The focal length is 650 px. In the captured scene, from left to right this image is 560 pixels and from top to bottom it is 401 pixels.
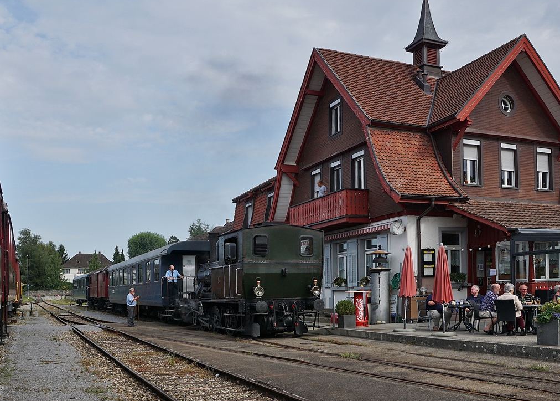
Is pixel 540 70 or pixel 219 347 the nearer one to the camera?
pixel 219 347

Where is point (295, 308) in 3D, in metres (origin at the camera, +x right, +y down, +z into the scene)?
(0.43, 2.90, 17.51)

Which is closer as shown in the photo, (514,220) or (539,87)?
(514,220)

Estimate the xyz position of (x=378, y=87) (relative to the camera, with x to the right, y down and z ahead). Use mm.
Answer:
(3583, -4105, 23472)

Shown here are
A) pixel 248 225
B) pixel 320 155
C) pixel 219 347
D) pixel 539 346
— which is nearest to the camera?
pixel 539 346

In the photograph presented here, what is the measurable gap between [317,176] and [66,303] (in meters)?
48.1

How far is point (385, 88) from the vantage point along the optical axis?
77.2ft

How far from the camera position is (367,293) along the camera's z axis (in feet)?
62.0

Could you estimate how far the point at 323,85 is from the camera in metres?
25.5

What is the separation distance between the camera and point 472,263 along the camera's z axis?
67.7 feet

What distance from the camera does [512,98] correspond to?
22219mm

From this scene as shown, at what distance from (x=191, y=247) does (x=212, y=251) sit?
439cm

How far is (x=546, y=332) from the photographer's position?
12.0 meters

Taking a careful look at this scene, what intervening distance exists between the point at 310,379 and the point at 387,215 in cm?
1177

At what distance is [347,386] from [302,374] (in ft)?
4.53

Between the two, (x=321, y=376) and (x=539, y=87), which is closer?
(x=321, y=376)

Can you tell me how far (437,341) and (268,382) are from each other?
5868 millimetres

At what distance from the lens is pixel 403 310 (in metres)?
19.6

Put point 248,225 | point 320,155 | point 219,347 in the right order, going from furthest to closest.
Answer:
point 248,225 → point 320,155 → point 219,347

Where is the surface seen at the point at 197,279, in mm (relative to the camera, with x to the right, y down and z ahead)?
(-2780, 2667, 21941)

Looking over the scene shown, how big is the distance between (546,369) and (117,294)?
26.1 m

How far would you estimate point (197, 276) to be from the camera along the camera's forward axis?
73.1ft

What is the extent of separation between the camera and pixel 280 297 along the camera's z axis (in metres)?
17.5
